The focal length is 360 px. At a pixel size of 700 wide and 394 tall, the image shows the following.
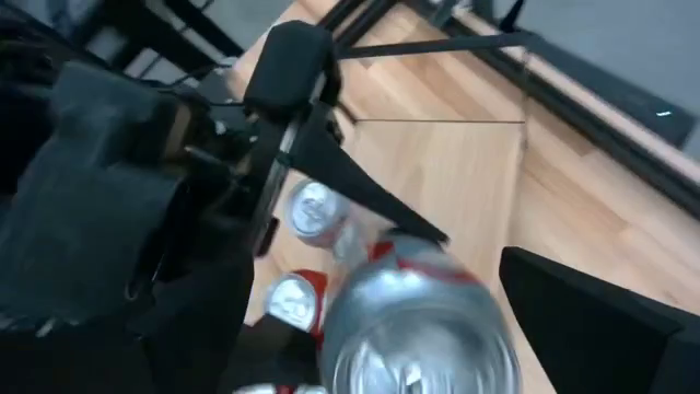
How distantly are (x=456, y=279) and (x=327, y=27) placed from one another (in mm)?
550

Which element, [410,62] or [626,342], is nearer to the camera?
[626,342]

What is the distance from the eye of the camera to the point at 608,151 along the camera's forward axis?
35.9cm

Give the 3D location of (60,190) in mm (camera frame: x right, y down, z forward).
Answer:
(-73, -2, 89)

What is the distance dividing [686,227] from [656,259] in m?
0.039

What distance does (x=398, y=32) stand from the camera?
1.709 feet

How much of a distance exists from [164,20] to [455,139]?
2.503 feet

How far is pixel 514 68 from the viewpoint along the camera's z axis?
0.417 m

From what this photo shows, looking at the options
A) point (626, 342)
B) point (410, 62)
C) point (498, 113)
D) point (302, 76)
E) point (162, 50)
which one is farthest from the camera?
point (162, 50)

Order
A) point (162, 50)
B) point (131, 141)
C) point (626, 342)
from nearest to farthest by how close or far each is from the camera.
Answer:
point (626, 342)
point (131, 141)
point (162, 50)

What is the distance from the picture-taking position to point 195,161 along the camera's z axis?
0.450ft

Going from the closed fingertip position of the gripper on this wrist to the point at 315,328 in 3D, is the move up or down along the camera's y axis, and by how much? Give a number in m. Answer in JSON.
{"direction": "down", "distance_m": 0.084}

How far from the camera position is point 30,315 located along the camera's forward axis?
0.288 feet

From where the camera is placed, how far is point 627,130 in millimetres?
348

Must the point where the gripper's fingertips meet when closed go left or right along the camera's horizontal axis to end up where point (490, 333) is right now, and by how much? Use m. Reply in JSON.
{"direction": "right", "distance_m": 0.032}

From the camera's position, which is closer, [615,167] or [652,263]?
[652,263]

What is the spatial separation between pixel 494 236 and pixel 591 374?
0.960 feet

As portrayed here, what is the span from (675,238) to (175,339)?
1.381 ft

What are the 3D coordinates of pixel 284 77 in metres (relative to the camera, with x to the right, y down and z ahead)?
(-0.025, -0.048, 0.140)

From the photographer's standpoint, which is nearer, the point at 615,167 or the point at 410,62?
the point at 615,167

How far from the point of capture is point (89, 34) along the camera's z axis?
0.795 m

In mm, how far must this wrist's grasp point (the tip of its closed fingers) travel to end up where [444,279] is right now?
21

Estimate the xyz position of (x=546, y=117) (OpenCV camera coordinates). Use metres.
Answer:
(0.226, -0.092, 0.400)

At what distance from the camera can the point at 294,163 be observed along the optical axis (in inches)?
5.56

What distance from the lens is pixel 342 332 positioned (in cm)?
11.1

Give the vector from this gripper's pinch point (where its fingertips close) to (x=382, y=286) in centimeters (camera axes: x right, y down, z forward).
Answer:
(0.1, 0.9, 0.4)

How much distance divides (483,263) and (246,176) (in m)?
0.270
